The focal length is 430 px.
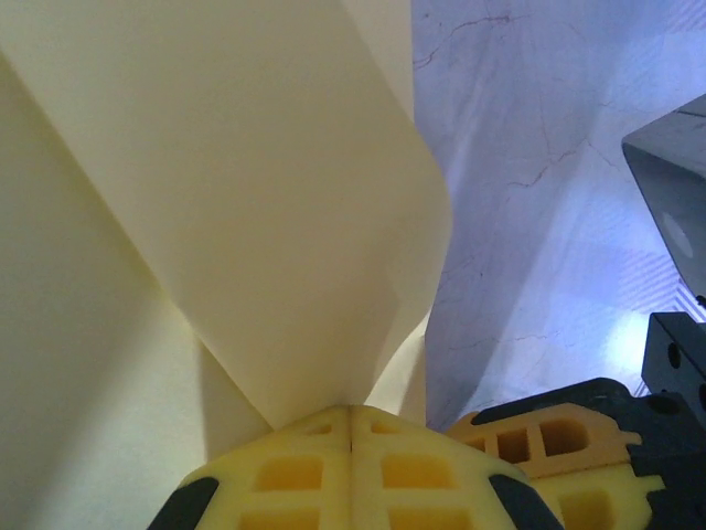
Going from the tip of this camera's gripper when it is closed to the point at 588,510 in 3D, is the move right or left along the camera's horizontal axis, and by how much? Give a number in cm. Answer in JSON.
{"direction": "right", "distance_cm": 4.7}

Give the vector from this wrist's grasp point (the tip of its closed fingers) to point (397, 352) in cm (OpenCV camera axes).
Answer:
(1.1, -1.5, 0.9)

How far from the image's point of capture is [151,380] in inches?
2.42

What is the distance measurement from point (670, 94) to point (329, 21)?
296mm

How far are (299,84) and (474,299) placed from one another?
0.281 feet

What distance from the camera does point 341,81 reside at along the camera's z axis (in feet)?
0.24

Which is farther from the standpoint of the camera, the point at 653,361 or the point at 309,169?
the point at 653,361

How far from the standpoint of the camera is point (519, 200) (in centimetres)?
13.8

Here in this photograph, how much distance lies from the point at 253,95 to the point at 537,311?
0.15 metres

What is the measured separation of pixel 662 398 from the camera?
0.330ft

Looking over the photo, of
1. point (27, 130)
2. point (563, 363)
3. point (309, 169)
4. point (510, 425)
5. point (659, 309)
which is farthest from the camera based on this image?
point (659, 309)

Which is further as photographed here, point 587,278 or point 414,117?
point 587,278

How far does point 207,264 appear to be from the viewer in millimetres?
63

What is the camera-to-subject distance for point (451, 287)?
11.8 cm

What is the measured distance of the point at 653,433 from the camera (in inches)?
3.64

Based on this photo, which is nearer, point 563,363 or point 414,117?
point 414,117

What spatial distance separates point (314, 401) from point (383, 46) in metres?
0.07

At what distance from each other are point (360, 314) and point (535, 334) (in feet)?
0.38

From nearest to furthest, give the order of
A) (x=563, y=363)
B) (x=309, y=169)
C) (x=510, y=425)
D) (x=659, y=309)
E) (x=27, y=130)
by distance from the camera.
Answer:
(x=27, y=130)
(x=309, y=169)
(x=510, y=425)
(x=563, y=363)
(x=659, y=309)

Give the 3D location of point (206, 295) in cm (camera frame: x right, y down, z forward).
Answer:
(-2.1, 0.4, 6.5)

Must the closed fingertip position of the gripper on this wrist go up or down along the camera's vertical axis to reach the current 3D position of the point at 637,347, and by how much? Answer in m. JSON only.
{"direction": "down", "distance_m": 0.035}

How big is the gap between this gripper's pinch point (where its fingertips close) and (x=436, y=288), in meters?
0.04

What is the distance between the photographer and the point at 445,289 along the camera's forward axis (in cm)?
11.6

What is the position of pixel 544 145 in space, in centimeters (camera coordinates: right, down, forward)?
(6.6, -4.1, 14.4)

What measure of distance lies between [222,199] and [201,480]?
1.62 inches

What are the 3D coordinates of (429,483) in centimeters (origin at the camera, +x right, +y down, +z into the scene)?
(1.4, 3.6, 7.2)

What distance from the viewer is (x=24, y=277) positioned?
4.8cm
